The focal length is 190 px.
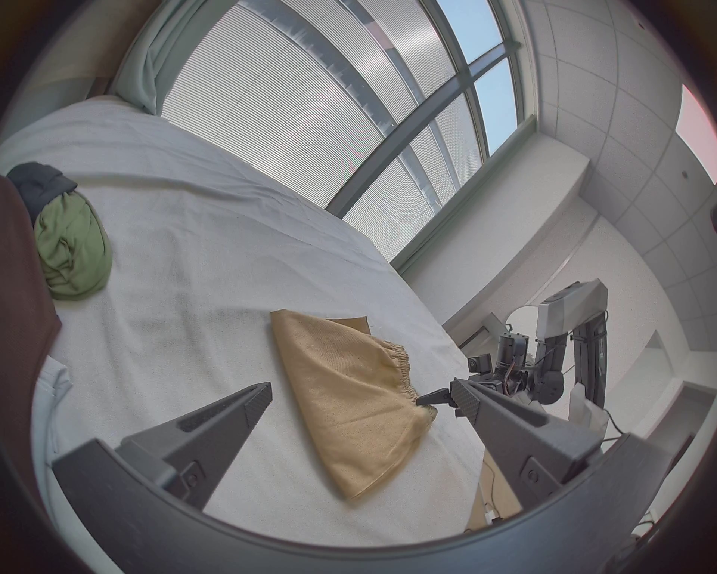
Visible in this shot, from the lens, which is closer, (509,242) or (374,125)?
(374,125)

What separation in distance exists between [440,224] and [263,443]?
2.151m

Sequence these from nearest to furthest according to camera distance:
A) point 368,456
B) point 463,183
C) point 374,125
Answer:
point 368,456
point 374,125
point 463,183

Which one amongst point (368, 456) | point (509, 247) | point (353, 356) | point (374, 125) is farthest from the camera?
point (509, 247)

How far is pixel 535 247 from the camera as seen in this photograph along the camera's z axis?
5.956 ft

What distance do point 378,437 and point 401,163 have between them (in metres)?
1.659

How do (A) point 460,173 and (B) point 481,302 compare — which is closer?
(A) point 460,173

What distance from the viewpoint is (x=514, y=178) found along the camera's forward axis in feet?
5.140

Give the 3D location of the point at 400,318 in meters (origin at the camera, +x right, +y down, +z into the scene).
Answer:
(0.145, 0.106, 0.656)

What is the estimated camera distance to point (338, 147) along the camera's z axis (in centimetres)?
112.5

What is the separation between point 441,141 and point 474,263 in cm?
120.1

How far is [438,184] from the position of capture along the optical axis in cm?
170.0

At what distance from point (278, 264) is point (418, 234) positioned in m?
1.862

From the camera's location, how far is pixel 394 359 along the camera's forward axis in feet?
1.049

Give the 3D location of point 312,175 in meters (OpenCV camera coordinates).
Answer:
(-0.310, -0.760, 1.188)

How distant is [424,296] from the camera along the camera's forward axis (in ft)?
6.638

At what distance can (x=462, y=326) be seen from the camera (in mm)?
2357

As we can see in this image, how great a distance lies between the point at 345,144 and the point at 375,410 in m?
1.452

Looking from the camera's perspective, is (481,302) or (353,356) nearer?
(353,356)

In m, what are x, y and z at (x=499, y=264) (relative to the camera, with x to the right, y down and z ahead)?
(1.387, -0.222, 1.642)

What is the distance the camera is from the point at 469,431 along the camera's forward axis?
39.6cm

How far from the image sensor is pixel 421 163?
4.708ft

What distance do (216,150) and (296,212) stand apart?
0.477 meters
